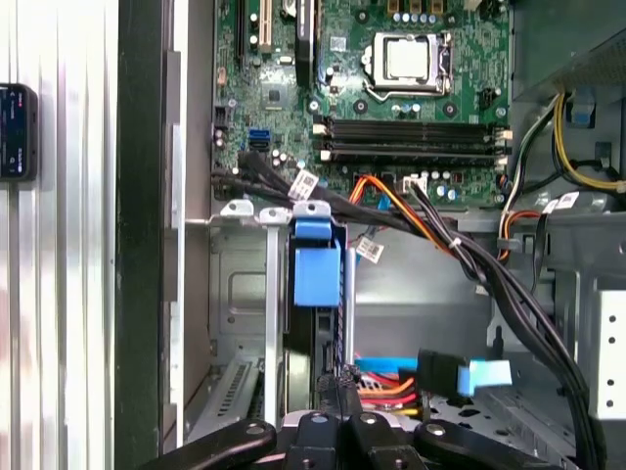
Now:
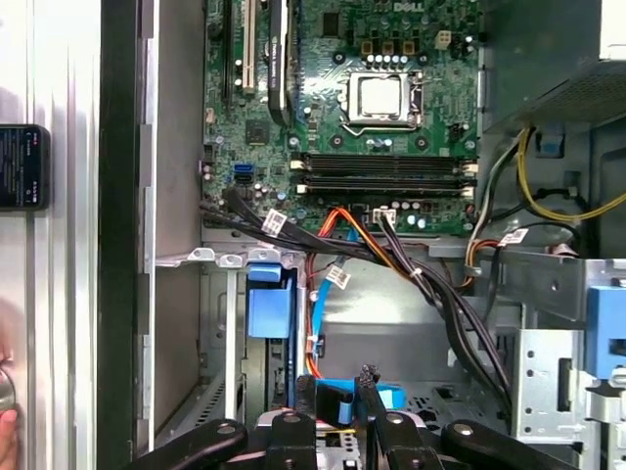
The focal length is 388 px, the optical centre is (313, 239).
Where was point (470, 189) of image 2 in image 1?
[506, 157]
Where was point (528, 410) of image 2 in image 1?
[610, 382]
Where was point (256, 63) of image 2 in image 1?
[273, 19]
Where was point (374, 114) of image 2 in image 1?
[400, 77]
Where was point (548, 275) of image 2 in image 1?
[613, 237]
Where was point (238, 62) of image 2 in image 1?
[253, 17]
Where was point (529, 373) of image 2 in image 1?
[611, 340]
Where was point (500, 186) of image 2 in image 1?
[531, 157]
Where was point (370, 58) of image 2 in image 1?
[396, 17]
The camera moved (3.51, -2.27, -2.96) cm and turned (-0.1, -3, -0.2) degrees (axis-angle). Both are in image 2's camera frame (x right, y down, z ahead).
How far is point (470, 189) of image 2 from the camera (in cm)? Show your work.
Match in image 1: (506, 157)
Lens distortion: small
Without the rotation = (506, 157) rotated by (0.1, 3, 0.2) degrees = (532, 155)
Parallax in x = 532 − 470 = 62 px
Pixels from centre = 532 − 313 = 219 px
Depth = (focal length × move right − pixels from centre × move ahead) / parallax = (388 × 3.51 − 219 × (-2.96)) / 62 = (1361.88 − (-648.24)) / 62 = 2010.12 / 62 = 32.4 cm
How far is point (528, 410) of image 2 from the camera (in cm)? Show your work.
Match in image 1: (610, 382)
Lens distortion: small
Without the rotation = (610, 382) rotated by (0.1, 3, 0.2) degrees = (643, 389)
Parallax in x = 643 − 528 = 115 px
Pixels from centre = 643 − 313 = 330 px
Depth = (focal length × move right − pixels from centre × move ahead) / parallax = (388 × 3.51 − 330 × (-2.96)) / 115 = (1361.88 − (-976.8)) / 115 = 2338.68 / 115 = 20.3 cm
